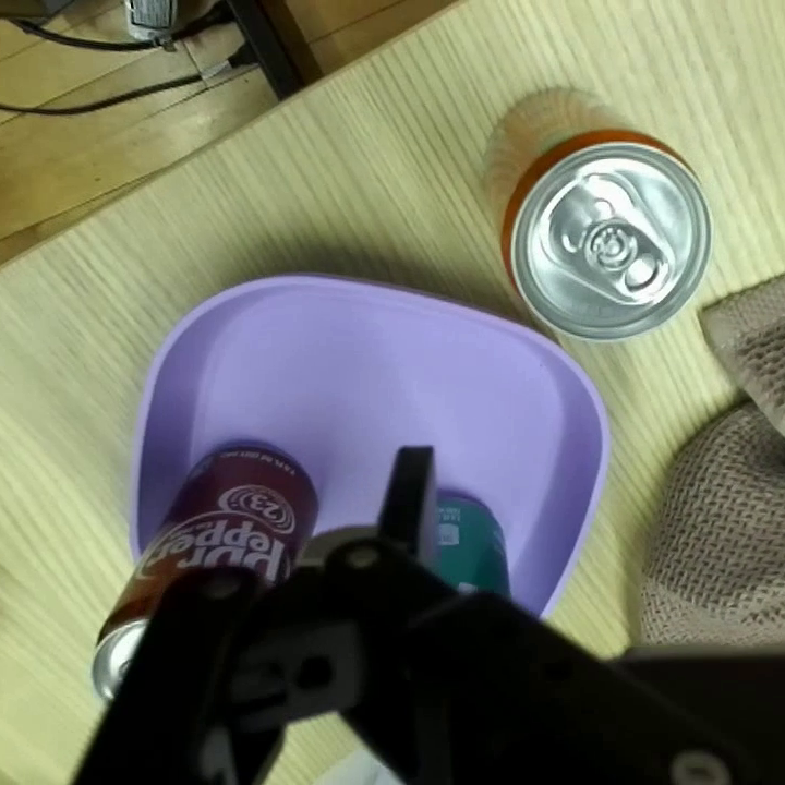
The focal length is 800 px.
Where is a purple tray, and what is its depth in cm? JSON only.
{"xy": [341, 369], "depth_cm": 32.8}
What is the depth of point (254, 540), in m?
0.285
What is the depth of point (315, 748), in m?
0.427
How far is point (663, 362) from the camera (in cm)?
34.2
